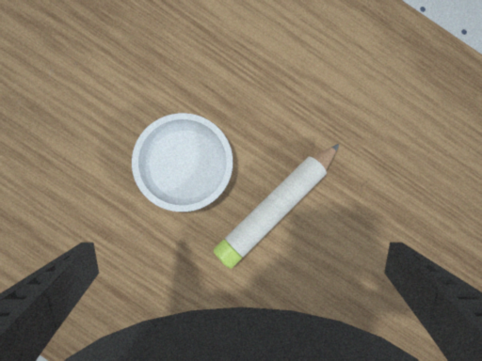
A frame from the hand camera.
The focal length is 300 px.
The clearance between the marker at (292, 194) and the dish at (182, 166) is 0.8 inches.
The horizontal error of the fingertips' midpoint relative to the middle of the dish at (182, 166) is 2.2 inches.
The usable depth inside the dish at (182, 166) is 0.4 inches.
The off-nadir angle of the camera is 7 degrees.
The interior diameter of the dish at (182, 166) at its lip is 2.0 inches.
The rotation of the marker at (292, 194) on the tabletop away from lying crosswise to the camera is 44 degrees.
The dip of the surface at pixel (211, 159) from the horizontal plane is 0 degrees.
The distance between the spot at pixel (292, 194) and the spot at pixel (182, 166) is 2.8 inches.
